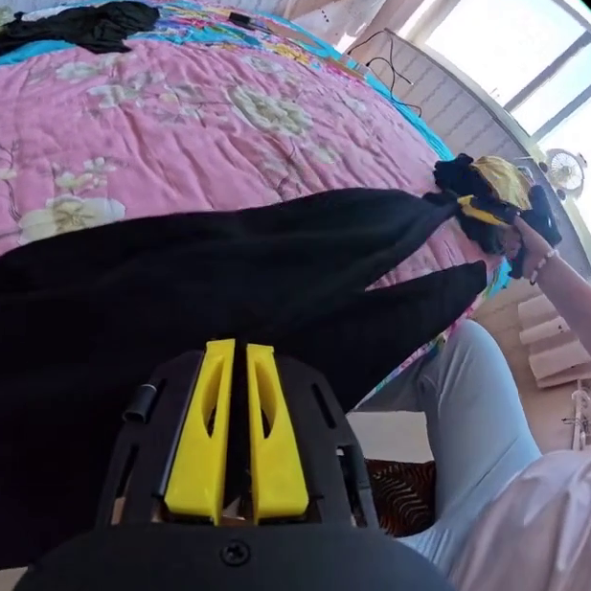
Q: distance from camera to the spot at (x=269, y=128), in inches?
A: 17.7
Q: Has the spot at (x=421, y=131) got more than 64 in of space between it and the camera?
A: nope
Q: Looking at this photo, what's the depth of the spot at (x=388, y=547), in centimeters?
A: 4.2
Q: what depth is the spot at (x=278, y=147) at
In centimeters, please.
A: 42.6
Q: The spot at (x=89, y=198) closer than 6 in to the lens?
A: nope
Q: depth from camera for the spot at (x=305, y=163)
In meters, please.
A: 0.432
